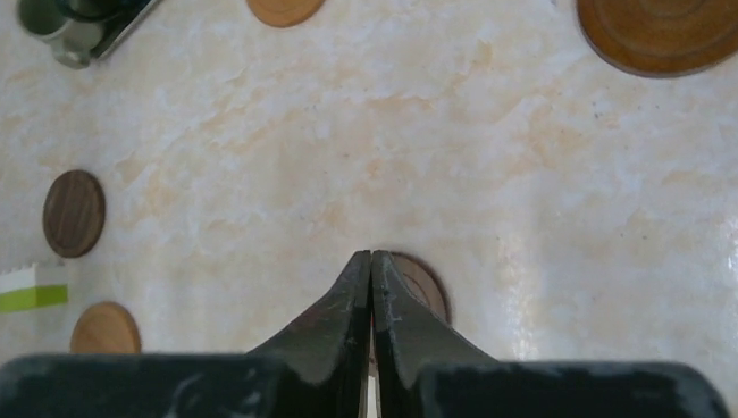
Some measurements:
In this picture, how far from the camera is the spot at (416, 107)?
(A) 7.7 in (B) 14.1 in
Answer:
B
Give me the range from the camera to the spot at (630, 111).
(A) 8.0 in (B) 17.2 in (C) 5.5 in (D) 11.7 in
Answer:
D
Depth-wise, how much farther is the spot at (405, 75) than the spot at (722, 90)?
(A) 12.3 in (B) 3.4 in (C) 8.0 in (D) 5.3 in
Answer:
B
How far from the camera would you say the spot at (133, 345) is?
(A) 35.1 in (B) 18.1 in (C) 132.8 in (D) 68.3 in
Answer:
B
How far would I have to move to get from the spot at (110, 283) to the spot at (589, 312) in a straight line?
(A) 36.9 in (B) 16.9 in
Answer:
B
